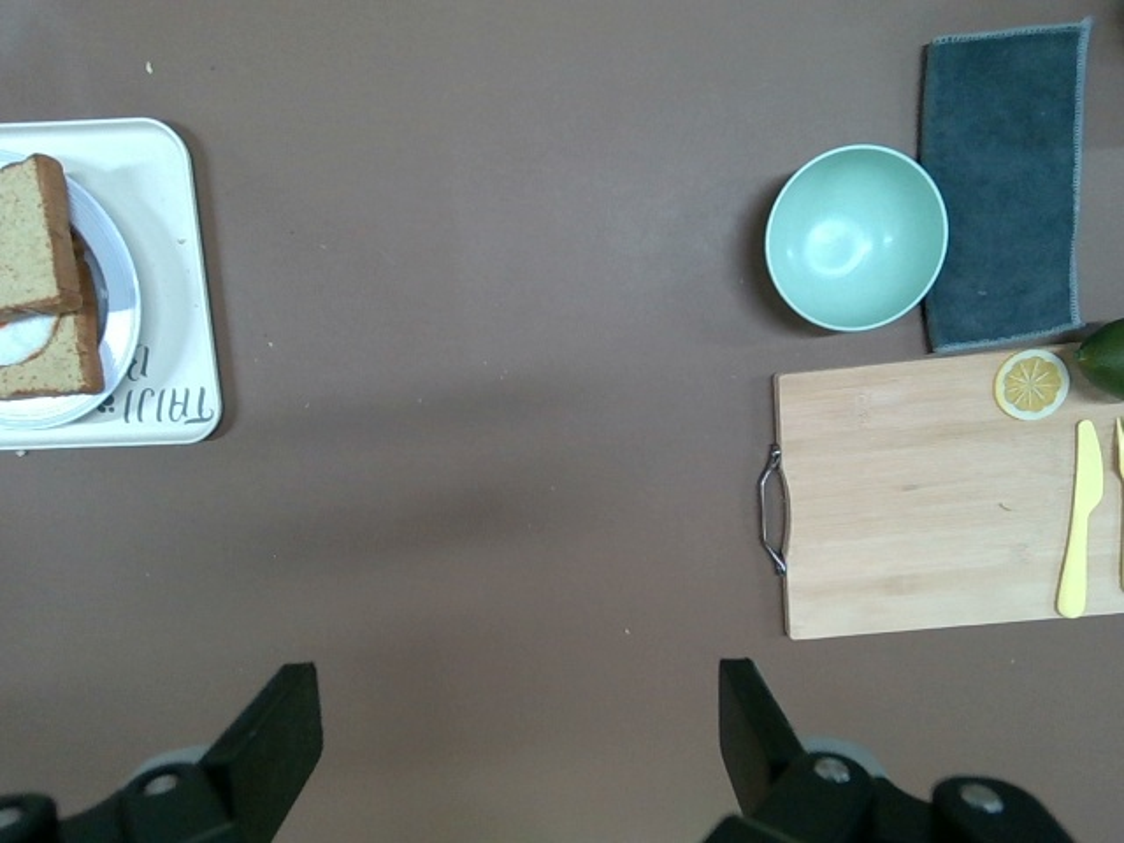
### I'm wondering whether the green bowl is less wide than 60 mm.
No.

